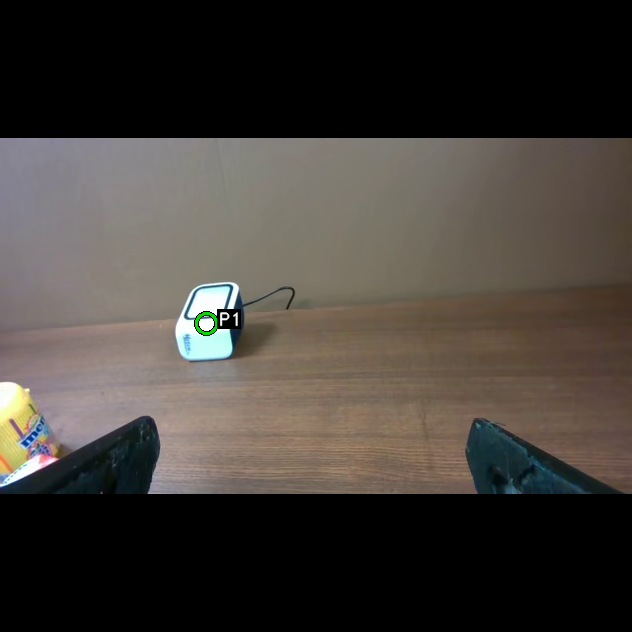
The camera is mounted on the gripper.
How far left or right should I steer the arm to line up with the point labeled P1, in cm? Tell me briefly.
Close to 16.5 centimetres left.

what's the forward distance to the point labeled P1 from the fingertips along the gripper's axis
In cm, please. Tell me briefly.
Around 36.8 centimetres forward.

